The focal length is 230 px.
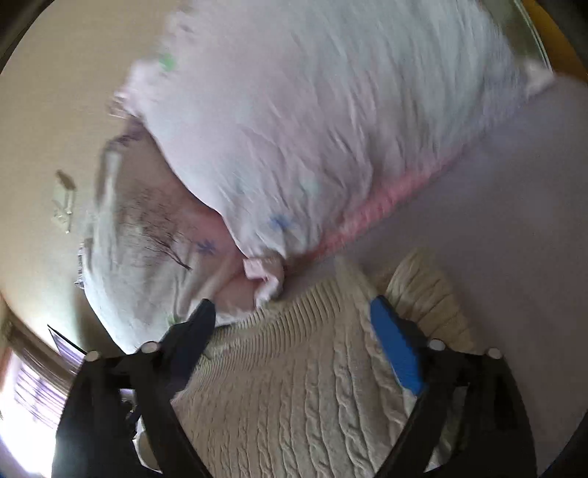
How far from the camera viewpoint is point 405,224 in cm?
18.8

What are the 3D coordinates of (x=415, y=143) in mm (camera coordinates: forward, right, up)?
(155, 100, 79)

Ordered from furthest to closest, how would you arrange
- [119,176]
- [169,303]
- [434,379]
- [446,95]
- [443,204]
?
1. [169,303]
2. [119,176]
3. [443,204]
4. [446,95]
5. [434,379]

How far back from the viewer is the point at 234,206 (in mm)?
207

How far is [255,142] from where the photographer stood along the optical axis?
0.530ft

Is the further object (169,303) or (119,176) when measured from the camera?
(169,303)

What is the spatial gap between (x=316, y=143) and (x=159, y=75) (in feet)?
0.601

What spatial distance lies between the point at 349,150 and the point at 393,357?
14.2 cm

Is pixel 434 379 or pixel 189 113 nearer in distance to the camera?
pixel 434 379

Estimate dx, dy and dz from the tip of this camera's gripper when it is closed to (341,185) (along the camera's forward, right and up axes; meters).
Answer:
(0.053, 0.039, 0.081)

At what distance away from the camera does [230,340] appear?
0.969 feet

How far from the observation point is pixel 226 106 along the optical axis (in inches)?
5.90

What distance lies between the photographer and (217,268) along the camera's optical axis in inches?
10.91

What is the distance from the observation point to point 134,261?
0.258 meters

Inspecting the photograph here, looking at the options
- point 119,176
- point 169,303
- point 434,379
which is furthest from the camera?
point 169,303

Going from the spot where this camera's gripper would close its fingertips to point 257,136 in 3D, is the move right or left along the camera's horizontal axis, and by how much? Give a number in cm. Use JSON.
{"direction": "left", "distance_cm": 2.9}

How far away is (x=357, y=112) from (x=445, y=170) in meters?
0.108

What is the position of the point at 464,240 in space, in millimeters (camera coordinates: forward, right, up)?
(139, 133, -1)

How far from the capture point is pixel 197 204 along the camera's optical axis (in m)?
0.272

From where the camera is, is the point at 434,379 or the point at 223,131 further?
the point at 223,131

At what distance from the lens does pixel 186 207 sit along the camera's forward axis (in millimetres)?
265

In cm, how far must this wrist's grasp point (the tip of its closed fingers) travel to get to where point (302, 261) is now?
12.7

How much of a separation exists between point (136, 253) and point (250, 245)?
0.552ft

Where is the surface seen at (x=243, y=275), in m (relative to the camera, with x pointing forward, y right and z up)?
(0.292, -0.066, -0.048)

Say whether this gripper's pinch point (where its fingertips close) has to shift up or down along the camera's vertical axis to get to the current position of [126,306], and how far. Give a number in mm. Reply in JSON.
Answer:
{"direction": "down", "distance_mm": 74}

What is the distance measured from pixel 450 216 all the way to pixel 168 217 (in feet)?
1.009

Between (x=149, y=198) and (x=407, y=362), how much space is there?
12.10 inches
